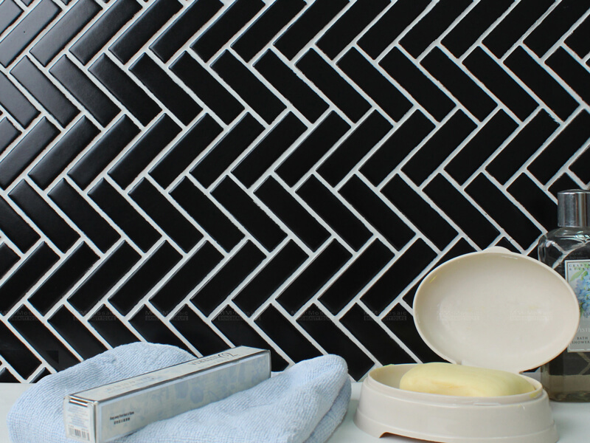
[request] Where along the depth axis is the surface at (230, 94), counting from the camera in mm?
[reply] 638
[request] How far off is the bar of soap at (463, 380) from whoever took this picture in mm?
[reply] 493
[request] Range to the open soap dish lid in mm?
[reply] 560
